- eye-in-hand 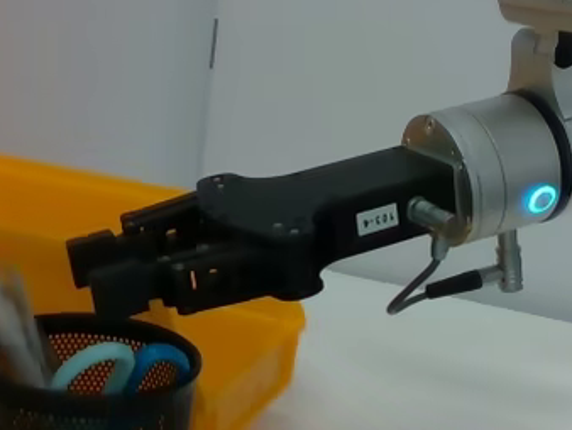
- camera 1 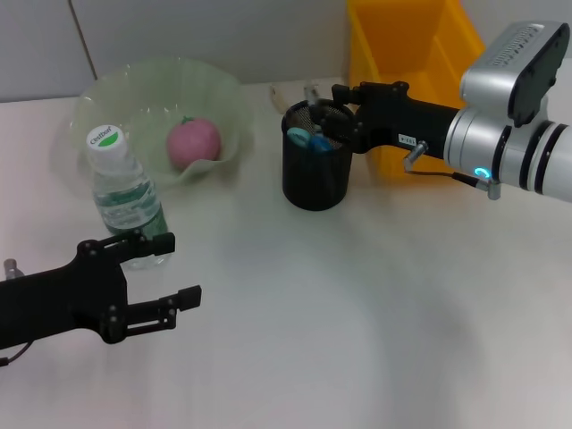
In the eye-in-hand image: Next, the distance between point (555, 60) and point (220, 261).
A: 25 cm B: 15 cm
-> B
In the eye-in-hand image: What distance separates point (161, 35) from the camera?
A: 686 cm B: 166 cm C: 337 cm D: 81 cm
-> D
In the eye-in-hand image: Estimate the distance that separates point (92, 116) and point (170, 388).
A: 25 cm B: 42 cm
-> B
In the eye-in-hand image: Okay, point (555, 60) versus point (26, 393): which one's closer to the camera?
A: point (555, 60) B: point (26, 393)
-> B
